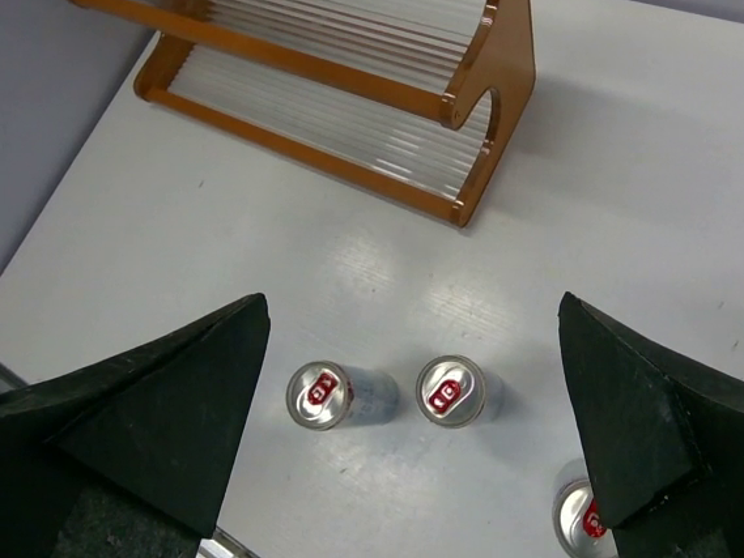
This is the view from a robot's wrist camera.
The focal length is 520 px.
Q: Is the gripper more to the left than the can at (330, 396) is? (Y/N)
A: N.
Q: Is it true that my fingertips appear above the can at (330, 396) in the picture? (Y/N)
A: Y.
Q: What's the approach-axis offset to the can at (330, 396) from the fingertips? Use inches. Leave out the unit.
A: 3.1
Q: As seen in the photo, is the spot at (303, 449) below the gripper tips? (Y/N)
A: Y.
